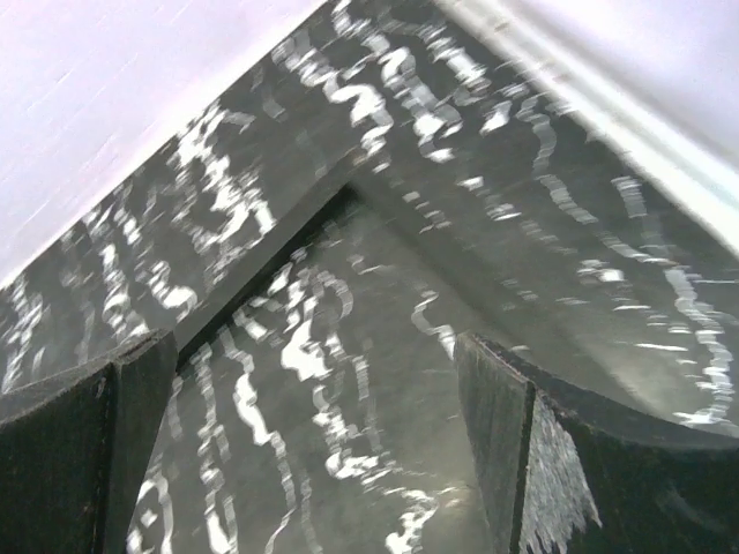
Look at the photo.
Question: Nearer to camera: point <21, 493>, or point <483, 330>? Format: JSON
Answer: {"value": "point <21, 493>"}

Question: Estimate the camera's range to point <364, 416>. I need it in inches. Format: JSON
Answer: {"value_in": 12.2}

Question: Depth comparison between point <296, 189> and point <42, 423>: which is farther? Format: JSON
Answer: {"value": "point <296, 189>"}

Question: Looking at this photo, what's the depth of point <489, 57> in inches? Format: JSON
Answer: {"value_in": 14.3}

Question: Find the depth of point <599, 132>. I need it in inches. Format: JSON
Answer: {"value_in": 12.3}

Question: Find the real distance, not the image one, between point <42, 423> and point <483, 330>. I need it in inches. Format: JSON
Answer: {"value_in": 9.9}

